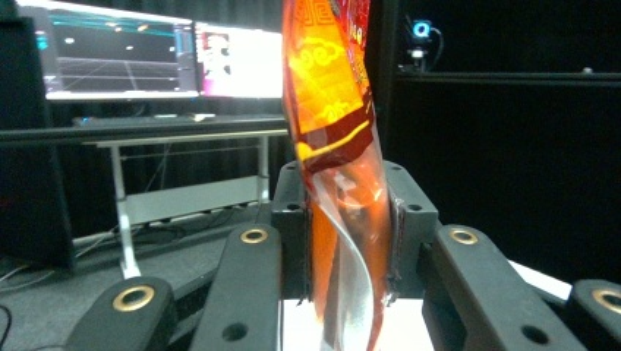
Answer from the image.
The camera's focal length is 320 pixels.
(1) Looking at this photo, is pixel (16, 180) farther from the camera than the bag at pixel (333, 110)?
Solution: yes
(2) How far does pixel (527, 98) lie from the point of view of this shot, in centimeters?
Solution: ~109.9 centimeters
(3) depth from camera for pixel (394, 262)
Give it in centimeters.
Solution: ~7.6 centimeters
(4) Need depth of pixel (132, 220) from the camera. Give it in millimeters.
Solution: ~1575 millimeters
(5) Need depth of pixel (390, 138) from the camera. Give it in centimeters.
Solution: ~156.9 centimeters
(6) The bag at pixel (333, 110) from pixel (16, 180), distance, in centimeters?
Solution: ~177.1 centimeters
